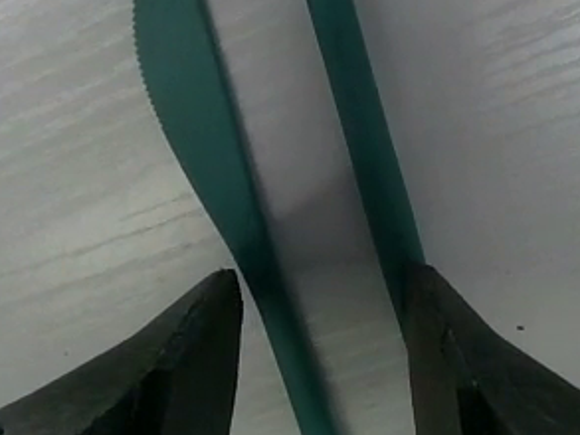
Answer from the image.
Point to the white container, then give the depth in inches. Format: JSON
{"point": null, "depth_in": null}

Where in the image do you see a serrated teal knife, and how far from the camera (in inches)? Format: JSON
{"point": [198, 103], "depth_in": 5.7}

